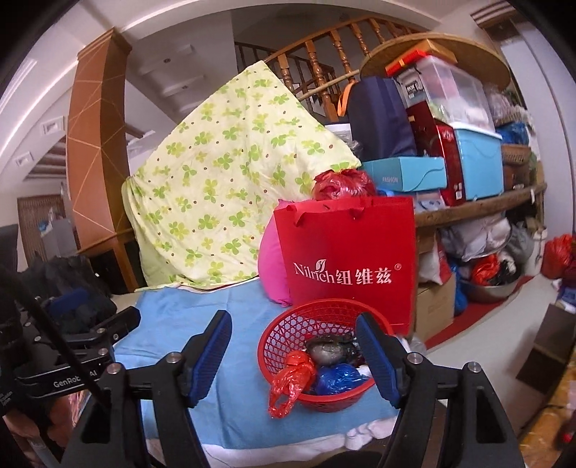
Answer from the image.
Pixel column 329, row 390 is it farther from camera than pixel column 113, row 300? Answer yes or no.
No
Estimate depth: pixel column 439, row 341. Reply in plain English.
The camera sees pixel column 439, row 341 at a depth of 0.863 meters.
Distance of pixel column 279, row 429 from the lens? Reply in plain English.
The camera's distance to pixel column 279, row 429 comes out to 0.338 meters.
